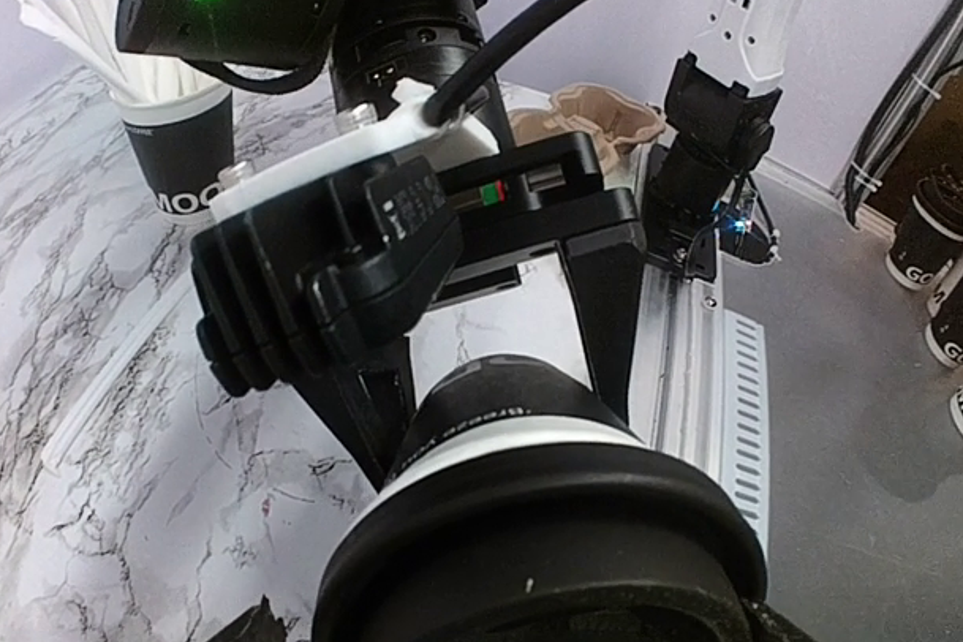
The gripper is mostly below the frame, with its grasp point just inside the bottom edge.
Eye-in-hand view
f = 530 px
Measured from the fingertips, the cup at <181, 138> is 335 mm away.
